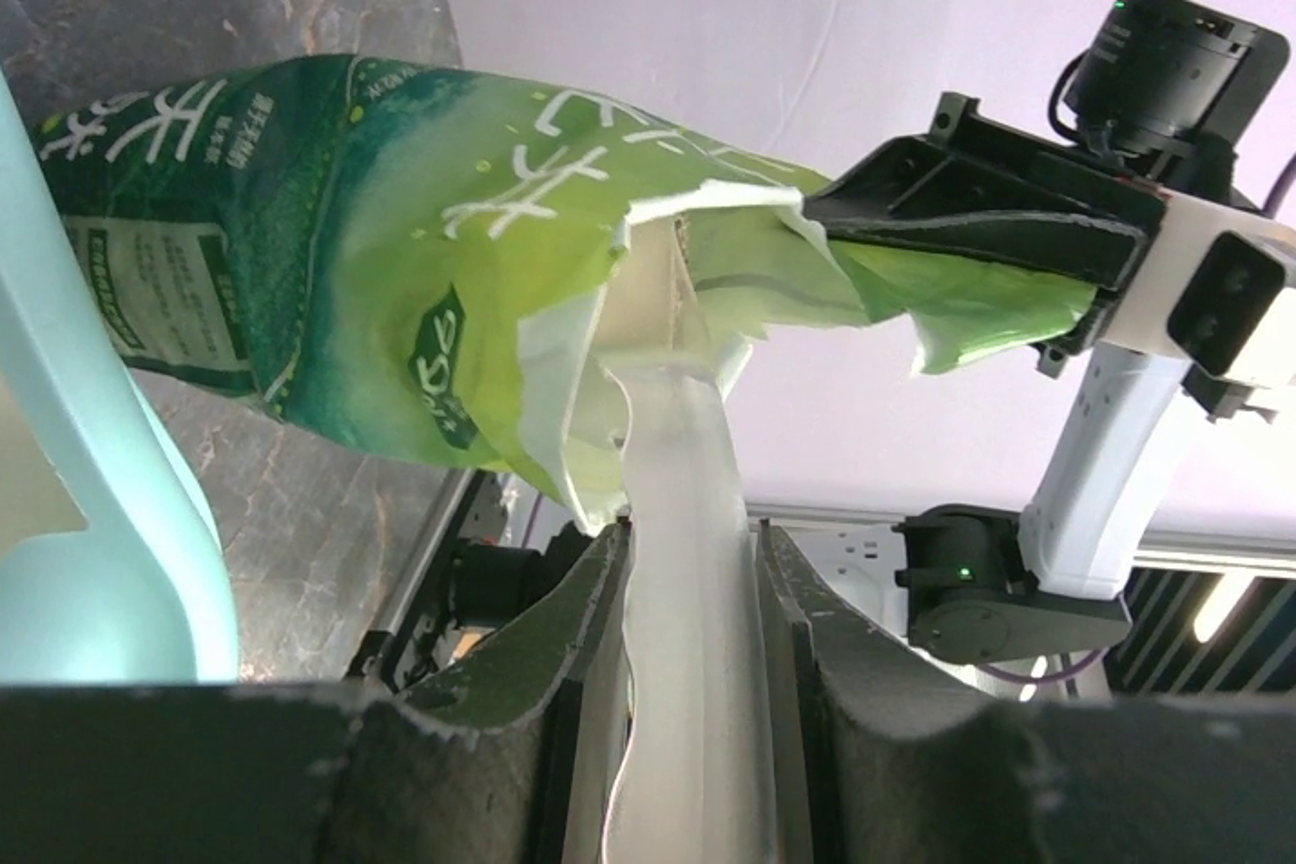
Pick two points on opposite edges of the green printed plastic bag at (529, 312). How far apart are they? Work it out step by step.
Physical size ≈ 10.0 cm
Edge pixels: (479, 466), (601, 98)
Size in the image = √((601 − 479)² + (466 − 98)²) = 388 px
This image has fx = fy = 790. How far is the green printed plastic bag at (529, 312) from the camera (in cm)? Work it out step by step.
Distance from the camera = focal length × physical size ÷ size in the image = 790 × 10.0 ÷ 388 = 20.4 cm
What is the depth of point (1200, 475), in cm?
82.2
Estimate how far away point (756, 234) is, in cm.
22.3
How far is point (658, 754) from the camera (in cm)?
10.6
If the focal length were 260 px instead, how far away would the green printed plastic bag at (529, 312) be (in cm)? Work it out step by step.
Distance from the camera = focal length × physical size ÷ size in the image = 260 × 10.0 ÷ 388 = 6.7 cm
